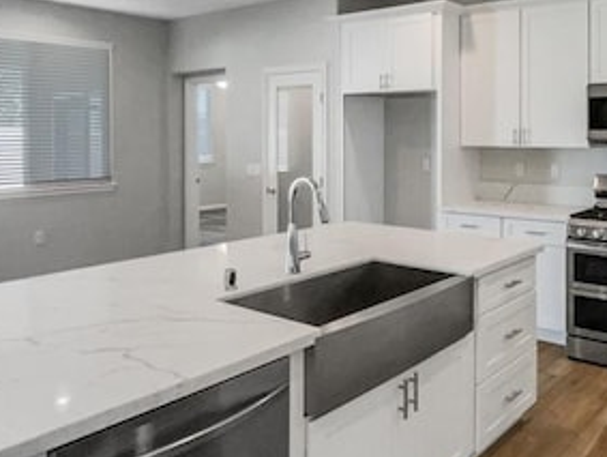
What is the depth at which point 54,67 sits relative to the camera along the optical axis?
660 cm

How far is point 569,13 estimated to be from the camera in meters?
4.31

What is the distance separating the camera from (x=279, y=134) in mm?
6199

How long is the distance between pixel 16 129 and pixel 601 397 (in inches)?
215

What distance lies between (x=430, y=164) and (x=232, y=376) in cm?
436

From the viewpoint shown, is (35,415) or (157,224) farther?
(157,224)

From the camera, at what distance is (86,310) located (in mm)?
2102

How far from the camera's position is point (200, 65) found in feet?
22.8

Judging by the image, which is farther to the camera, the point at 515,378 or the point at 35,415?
the point at 515,378

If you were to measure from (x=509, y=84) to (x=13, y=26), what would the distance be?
4.41m

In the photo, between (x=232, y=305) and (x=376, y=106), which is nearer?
(x=232, y=305)

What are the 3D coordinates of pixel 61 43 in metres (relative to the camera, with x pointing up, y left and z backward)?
(1.73, 2.21, -6.62)

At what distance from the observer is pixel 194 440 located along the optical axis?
150cm

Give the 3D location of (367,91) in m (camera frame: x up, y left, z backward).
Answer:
(1.10, -0.54, -5.31)

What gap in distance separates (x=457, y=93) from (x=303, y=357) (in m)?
3.65

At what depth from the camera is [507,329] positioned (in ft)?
9.59

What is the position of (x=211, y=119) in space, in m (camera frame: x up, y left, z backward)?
(1.38, 1.11, -8.65)

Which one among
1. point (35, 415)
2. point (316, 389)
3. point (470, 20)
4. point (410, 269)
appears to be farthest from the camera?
point (470, 20)

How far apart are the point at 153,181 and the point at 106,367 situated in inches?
234

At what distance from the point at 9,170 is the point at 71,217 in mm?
697

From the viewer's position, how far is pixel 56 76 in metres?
6.63

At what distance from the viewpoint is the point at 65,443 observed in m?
1.29

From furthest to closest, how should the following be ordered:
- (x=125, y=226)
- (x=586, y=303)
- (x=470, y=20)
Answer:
(x=125, y=226), (x=470, y=20), (x=586, y=303)
